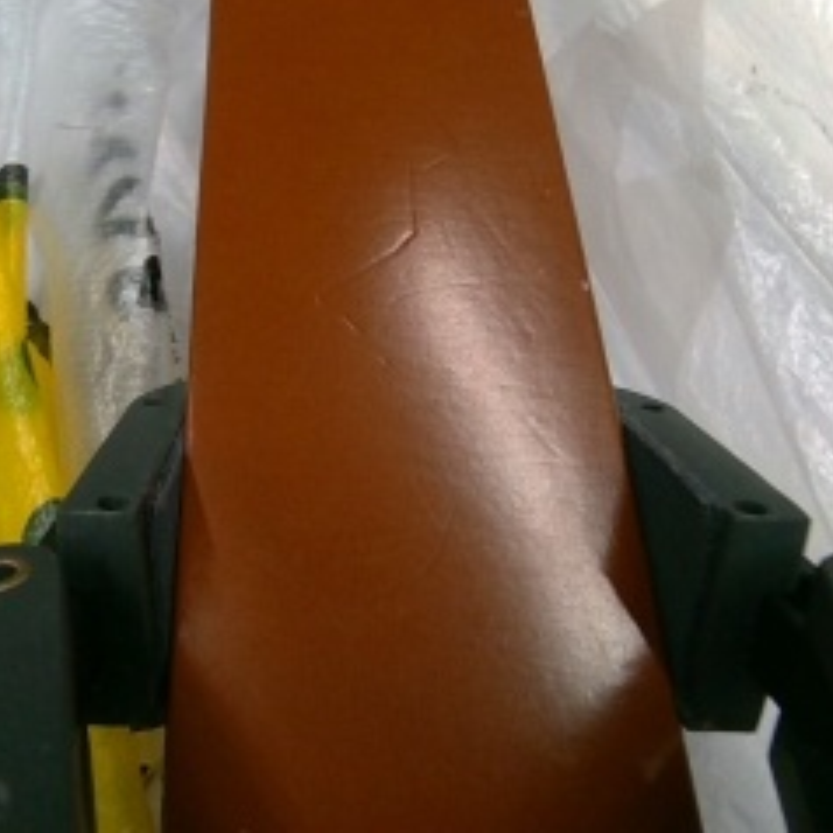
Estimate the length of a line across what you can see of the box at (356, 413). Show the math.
Physical size ≈ 4.9 cm
Edge pixels: (190, 413), (614, 413)
Size in the image = 614 - 190 = 424 px
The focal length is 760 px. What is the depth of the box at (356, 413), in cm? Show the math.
Distance from the camera = focal length * physical size / size in the image = 760 * 4.9 / 424 = 8.8 cm
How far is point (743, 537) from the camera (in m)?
0.071
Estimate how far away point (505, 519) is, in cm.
8.3
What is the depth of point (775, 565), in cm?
7.2
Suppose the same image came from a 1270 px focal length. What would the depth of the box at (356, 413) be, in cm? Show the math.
Distance from the camera = focal length * physical size / size in the image = 1270 * 4.9 / 424 = 14.7 cm
